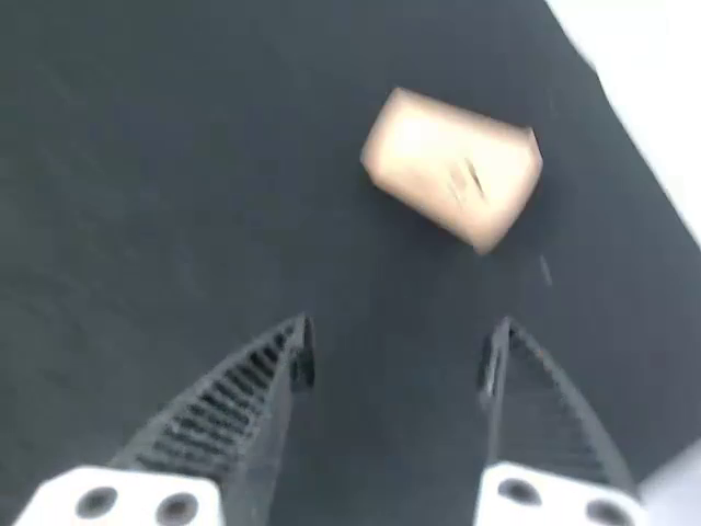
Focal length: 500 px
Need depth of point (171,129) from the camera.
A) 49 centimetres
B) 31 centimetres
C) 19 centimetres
B) 31 centimetres

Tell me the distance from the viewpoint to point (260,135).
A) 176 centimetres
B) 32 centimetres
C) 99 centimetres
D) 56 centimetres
B) 32 centimetres

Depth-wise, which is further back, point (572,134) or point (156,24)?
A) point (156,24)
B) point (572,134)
B) point (572,134)

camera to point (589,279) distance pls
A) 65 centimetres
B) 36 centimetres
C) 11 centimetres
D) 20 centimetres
B) 36 centimetres

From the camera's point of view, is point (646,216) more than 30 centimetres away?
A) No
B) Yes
B) Yes

